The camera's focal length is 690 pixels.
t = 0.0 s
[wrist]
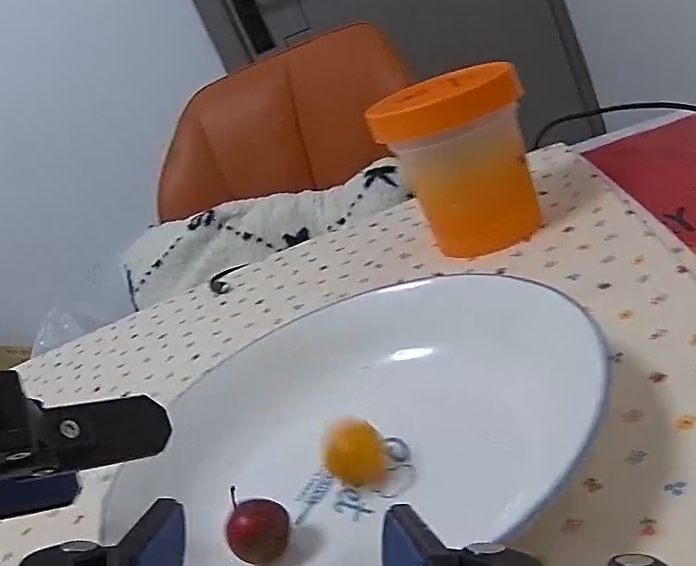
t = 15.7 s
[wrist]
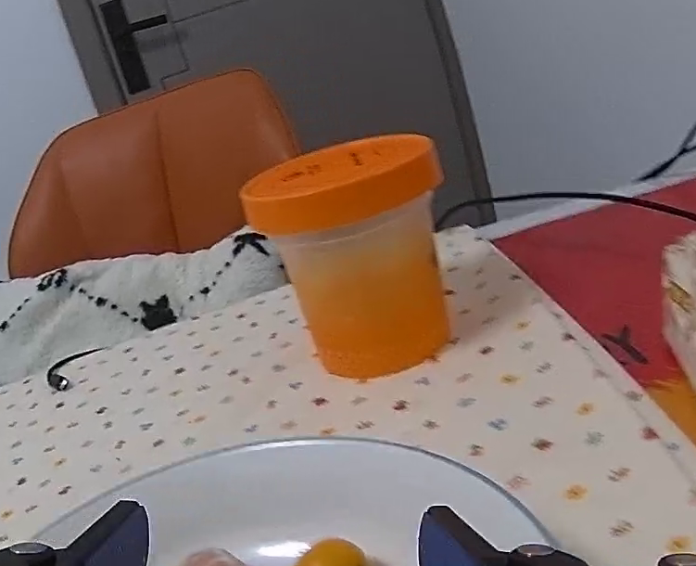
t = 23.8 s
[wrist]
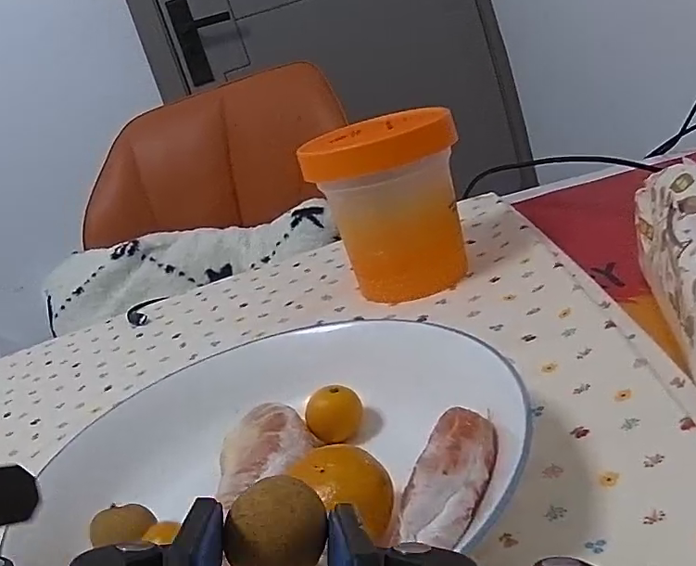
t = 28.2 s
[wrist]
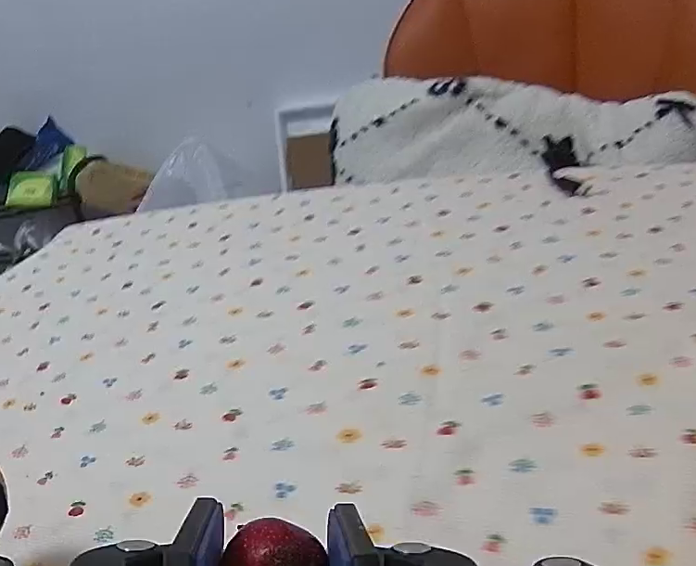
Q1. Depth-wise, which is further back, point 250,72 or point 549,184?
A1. point 250,72

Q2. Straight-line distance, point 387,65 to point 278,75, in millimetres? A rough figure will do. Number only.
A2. 833

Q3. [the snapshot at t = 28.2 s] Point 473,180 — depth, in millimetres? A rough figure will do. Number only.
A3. 461

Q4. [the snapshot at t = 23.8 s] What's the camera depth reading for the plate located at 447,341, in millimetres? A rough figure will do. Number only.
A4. 286

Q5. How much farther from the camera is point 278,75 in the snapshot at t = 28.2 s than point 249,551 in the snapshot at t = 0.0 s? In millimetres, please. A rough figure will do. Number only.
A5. 1423

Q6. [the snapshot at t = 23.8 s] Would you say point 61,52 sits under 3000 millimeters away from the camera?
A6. Yes

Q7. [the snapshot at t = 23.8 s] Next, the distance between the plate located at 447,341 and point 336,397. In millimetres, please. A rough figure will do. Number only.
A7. 52

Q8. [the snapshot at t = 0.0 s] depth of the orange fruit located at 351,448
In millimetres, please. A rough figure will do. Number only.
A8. 259

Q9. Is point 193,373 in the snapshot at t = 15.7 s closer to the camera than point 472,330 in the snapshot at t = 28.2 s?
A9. No

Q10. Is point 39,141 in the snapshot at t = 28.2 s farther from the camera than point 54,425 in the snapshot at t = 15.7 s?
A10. Yes

